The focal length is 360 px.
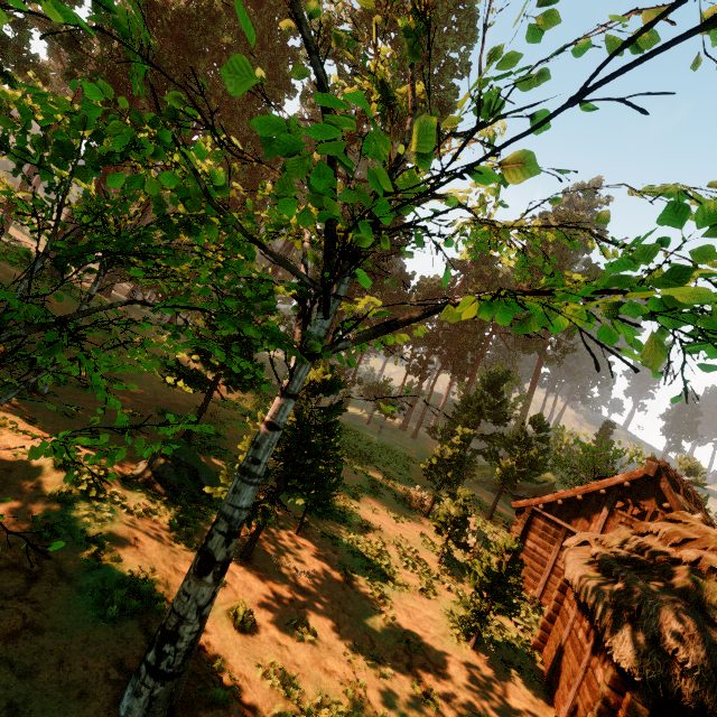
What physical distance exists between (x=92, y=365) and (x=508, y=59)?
214 inches

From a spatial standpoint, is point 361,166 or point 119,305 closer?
point 119,305

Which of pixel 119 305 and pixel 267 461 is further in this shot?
pixel 267 461

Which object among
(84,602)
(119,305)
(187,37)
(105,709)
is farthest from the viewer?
(187,37)

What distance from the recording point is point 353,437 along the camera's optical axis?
33.2m

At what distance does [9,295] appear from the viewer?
7.98 feet

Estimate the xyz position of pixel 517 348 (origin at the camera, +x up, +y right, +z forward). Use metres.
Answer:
(1.61, 26.74, 60.47)

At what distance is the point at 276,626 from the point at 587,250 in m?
77.5

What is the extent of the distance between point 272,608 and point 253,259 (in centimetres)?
925

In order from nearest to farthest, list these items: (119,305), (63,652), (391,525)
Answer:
(119,305)
(63,652)
(391,525)

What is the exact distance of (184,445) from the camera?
13.5 metres

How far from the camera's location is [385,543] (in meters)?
16.0

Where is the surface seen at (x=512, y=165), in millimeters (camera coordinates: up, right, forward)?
(1405, 1120, 2605)

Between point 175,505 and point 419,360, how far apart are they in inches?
1788

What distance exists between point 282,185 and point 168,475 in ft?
35.9

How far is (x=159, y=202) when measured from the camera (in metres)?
5.34

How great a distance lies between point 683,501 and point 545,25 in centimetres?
1801

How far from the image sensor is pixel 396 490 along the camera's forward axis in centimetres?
2517

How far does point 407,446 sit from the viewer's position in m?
45.0

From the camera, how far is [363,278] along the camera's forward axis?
407cm

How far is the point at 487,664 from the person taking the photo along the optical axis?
10.8 meters

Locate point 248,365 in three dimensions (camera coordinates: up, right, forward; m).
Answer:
(-0.07, -1.08, 3.52)

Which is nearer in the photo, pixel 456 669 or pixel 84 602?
pixel 84 602
